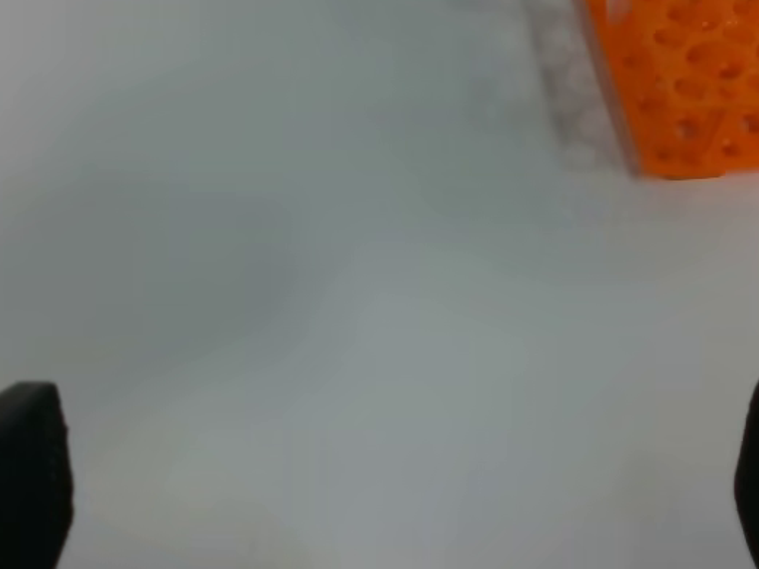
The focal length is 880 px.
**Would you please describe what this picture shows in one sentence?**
A mostly empty, pale grey surface is seen between two dark gripper fingers at the lower edges, with part of a bright orange object covered in holes or dimples at the top right.

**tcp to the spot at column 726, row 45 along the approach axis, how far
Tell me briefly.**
About 0.283m, forward only.

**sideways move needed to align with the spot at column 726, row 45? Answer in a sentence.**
It's 0.146m right.

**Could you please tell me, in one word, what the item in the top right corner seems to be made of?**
Plastic

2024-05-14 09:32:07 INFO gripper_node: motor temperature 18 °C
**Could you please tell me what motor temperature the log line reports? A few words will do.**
18 °C

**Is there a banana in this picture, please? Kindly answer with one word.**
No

